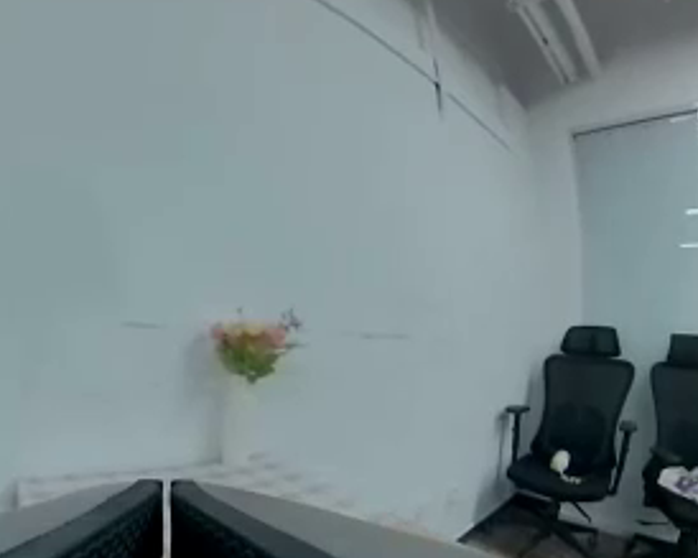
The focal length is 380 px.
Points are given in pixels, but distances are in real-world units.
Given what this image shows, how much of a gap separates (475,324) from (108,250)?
1559 millimetres

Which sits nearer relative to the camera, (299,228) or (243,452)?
(243,452)

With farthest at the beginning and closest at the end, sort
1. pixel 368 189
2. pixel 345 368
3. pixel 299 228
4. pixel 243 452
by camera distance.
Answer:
pixel 368 189
pixel 345 368
pixel 299 228
pixel 243 452

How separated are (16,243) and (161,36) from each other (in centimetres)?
59.4

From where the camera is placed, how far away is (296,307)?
39.66 inches

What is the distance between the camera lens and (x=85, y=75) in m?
0.602

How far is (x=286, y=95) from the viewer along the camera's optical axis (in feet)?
3.350

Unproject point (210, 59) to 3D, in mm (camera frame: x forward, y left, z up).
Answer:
(841, 302, 551)

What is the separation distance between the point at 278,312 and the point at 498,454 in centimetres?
173.6

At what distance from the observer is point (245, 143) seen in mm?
905

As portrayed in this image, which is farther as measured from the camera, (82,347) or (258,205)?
(258,205)

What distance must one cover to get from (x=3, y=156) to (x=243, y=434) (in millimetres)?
775

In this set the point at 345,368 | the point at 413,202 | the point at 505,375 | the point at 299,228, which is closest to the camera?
the point at 299,228

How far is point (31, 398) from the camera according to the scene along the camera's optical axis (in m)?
0.509

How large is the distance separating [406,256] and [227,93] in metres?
0.799

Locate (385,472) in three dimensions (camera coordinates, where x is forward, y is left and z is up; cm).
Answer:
(131.2, -15.9, -65.4)

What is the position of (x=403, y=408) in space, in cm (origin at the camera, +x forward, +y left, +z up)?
(137.6, -20.4, -44.3)

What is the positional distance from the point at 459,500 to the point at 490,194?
143.5cm

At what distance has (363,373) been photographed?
1205mm

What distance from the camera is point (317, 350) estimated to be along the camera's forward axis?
3.478 ft

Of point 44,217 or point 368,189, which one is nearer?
point 44,217

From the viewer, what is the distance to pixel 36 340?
0.524 m

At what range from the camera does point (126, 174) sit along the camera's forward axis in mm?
671
